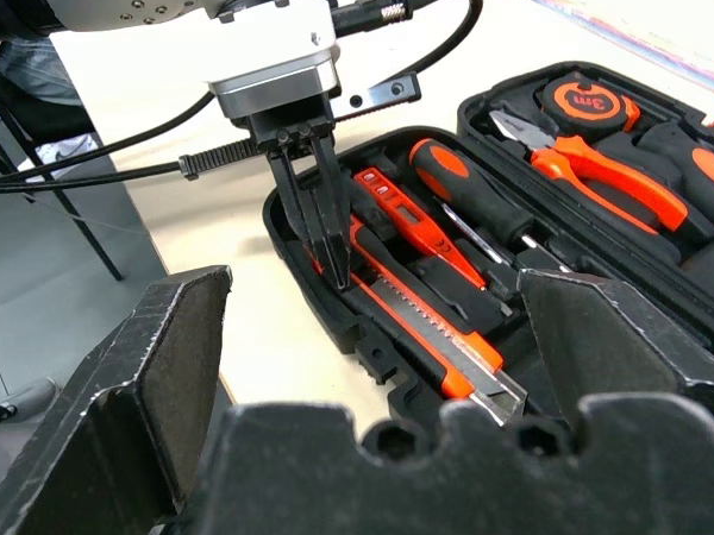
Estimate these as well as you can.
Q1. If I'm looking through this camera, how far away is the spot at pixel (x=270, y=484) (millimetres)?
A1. 44 millimetres

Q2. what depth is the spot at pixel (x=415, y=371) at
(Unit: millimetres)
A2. 213 millimetres

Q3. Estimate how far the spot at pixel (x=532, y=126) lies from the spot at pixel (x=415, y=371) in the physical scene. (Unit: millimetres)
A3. 191 millimetres

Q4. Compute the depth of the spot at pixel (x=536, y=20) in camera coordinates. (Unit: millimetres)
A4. 455 millimetres

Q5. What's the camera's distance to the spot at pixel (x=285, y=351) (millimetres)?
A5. 232 millimetres

